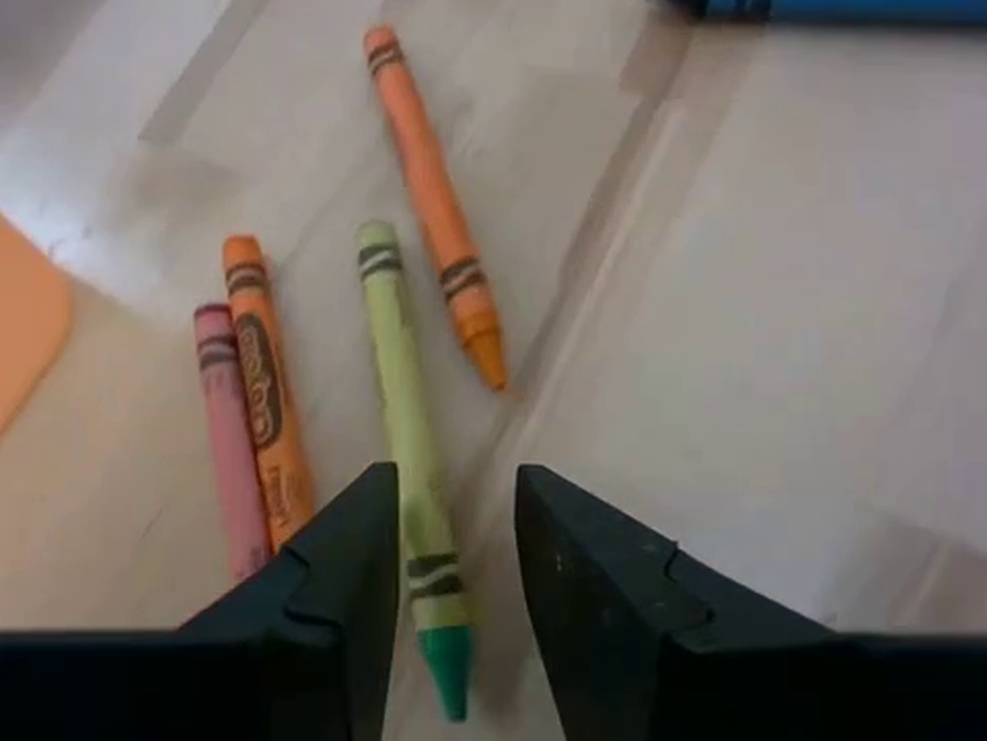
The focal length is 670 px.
Report fingertip-to-orange crayon seen at (276, 433) range. I need it in cm.
Answer:
3.7
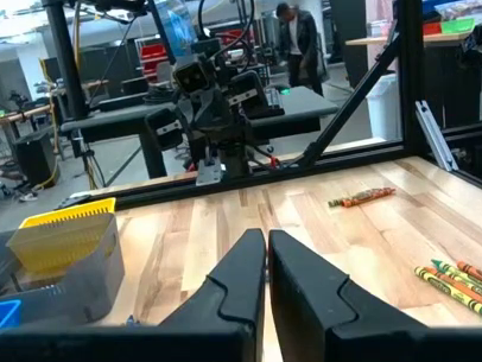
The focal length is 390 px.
Report fingertip-to-green-yellow crayon seen at (445, 268) range. I need it in cm.
Answer:
36.8
